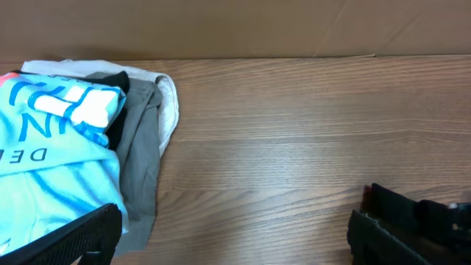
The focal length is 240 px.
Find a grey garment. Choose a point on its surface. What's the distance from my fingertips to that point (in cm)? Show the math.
Where the fingertips would meet: pixel (233, 218), depth ≈ 9.5 cm
Grey garment: pixel (137, 146), depth ≈ 34.3 cm
Forward = object depth - fingertip depth = 34.3 - 9.5 = 24.8 cm
Right of the fingertips ≈ -14.0 cm
Down from the fingertips ≈ -1.4 cm
Straight-line distance = √(forward² + right² + down²) = √(24.8² + (-14.0)² + (-1.4)²) = 28.5 cm
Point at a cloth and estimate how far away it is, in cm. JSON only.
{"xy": [59, 166], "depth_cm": 24.0}
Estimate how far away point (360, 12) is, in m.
0.37
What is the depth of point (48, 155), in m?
0.23
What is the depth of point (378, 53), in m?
0.48
